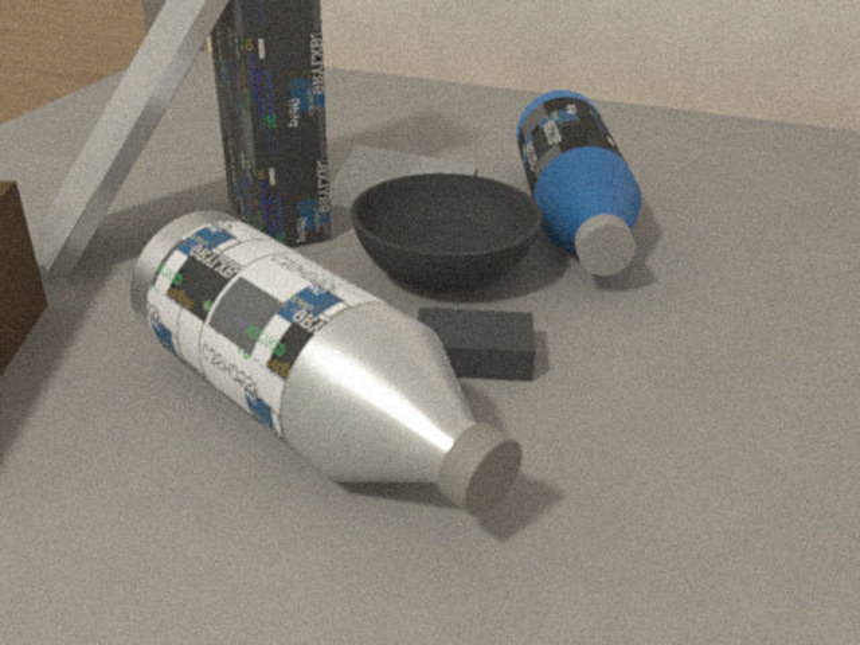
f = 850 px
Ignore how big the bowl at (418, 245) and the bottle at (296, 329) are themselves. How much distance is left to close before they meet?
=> About 2.0 inches.
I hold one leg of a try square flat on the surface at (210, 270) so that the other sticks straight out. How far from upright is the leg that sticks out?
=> About 30 degrees.
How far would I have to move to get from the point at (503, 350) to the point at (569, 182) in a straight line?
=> About 5.2 inches.
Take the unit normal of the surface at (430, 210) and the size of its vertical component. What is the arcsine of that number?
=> About 32 degrees.
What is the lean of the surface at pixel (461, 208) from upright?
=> About 31 degrees.
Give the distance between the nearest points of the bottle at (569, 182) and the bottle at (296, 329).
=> About 5.2 inches.
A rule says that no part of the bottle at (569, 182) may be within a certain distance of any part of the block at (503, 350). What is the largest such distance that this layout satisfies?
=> About 2.0 inches.
